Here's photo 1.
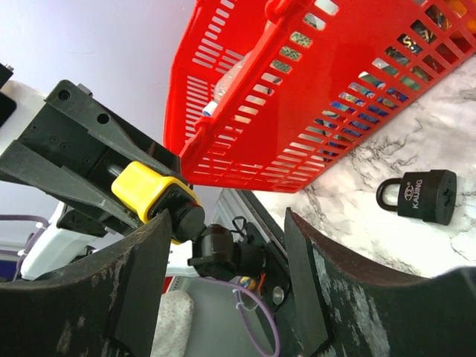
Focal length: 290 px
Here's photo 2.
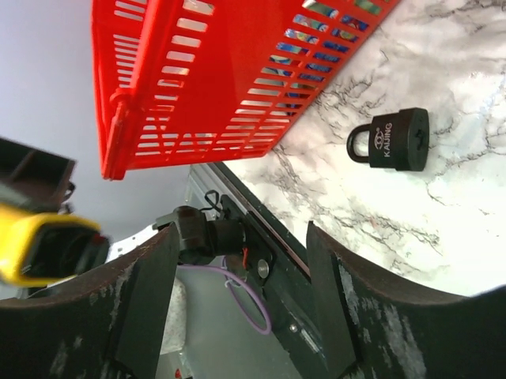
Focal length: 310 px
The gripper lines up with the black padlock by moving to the right.
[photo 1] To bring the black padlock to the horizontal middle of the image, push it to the left.
